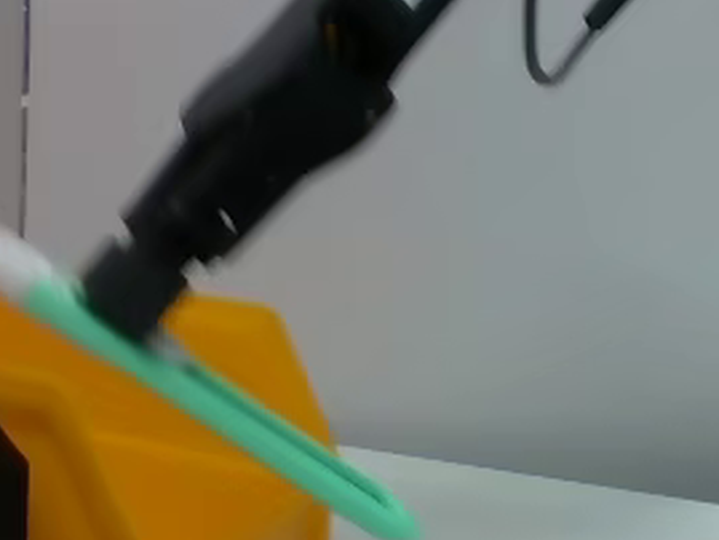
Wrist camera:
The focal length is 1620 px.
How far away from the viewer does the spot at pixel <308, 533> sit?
Roughly 0.591 m.
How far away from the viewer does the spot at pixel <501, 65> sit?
Roughly 0.847 m.
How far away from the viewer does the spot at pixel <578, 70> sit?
Roughly 0.842 m.
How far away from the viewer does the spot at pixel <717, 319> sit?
Roughly 0.853 m.
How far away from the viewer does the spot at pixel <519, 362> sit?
Roughly 0.873 m.
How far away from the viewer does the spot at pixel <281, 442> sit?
Roughly 0.479 m.
